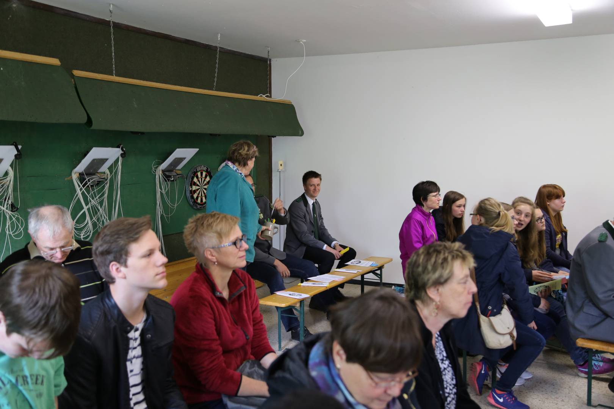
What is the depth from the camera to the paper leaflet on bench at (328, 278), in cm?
482.0
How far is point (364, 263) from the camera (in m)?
5.52
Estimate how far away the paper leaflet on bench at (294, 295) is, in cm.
423.4
